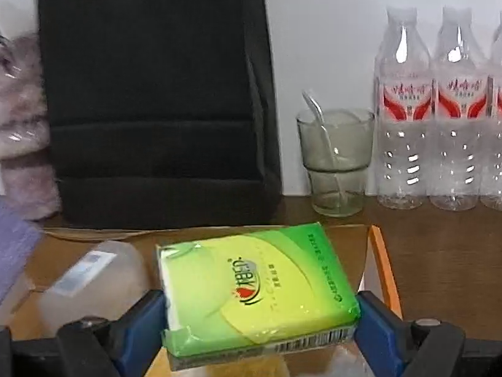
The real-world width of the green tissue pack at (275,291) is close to 5.3 centimetres.
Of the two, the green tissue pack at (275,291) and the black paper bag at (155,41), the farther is the black paper bag.
